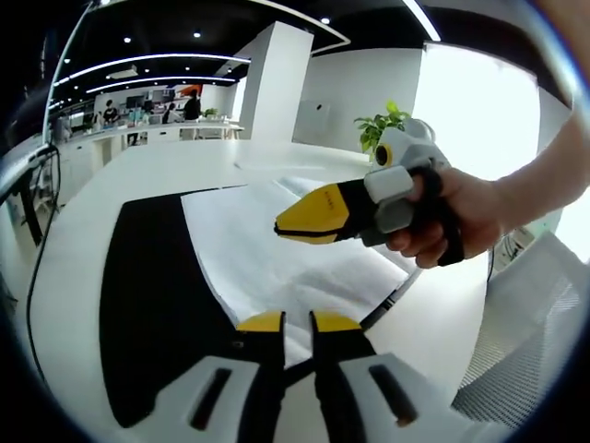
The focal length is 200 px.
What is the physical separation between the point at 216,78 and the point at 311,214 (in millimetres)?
7389

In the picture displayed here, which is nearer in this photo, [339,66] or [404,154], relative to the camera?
[404,154]

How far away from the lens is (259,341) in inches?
2.93

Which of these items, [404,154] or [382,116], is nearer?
[404,154]

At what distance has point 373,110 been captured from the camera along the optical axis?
7.954ft

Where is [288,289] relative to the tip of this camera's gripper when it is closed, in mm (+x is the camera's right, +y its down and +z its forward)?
(-12, 0, 47)

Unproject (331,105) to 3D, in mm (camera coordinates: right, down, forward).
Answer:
(603, -2079, 3002)

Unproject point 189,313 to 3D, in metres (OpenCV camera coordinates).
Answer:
(-0.083, 0.070, 0.121)

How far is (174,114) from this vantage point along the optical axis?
3.215 m

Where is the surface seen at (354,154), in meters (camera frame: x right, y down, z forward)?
(0.413, -0.489, 1.314)

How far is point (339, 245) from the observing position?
226mm

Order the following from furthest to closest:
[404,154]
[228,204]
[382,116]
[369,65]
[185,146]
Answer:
[369,65] → [382,116] → [185,146] → [228,204] → [404,154]

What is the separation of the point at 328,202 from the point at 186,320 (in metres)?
0.136

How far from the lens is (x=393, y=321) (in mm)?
146

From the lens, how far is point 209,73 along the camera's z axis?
468.4cm

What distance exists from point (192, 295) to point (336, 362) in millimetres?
127

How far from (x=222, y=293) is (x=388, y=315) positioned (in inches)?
5.89

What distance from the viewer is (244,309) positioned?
136mm

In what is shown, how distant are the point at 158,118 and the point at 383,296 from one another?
4514 millimetres

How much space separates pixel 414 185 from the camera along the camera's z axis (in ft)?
0.396

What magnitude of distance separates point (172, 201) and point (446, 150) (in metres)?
2.668

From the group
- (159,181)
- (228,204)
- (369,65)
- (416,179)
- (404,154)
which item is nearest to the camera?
(416,179)

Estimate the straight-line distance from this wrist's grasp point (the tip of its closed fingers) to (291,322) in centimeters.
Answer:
2.6

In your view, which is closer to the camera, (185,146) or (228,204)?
(228,204)

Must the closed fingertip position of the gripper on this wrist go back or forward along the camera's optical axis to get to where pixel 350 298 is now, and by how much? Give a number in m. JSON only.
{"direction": "forward", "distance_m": 0.045}

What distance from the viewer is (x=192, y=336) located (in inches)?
4.14

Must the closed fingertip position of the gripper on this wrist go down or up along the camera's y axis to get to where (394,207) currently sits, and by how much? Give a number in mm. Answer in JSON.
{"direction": "up", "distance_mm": 69}
